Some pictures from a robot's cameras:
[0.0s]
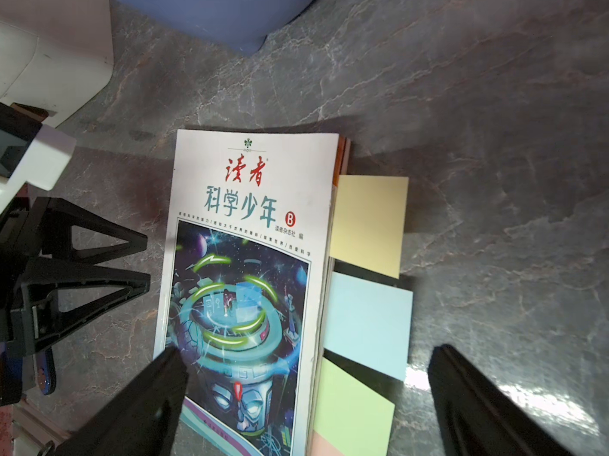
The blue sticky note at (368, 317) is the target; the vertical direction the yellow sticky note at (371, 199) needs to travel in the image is down.
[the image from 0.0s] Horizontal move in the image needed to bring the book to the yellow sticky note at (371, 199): right.
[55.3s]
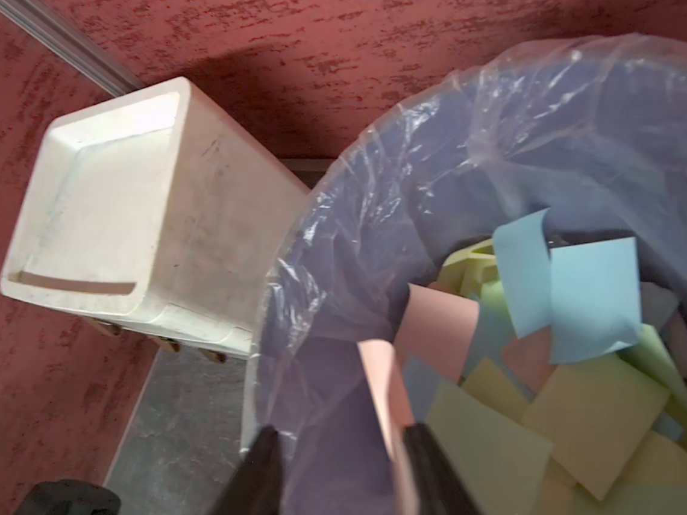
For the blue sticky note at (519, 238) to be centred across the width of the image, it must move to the left.
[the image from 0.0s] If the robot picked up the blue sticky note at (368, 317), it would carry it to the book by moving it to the left in the frame.
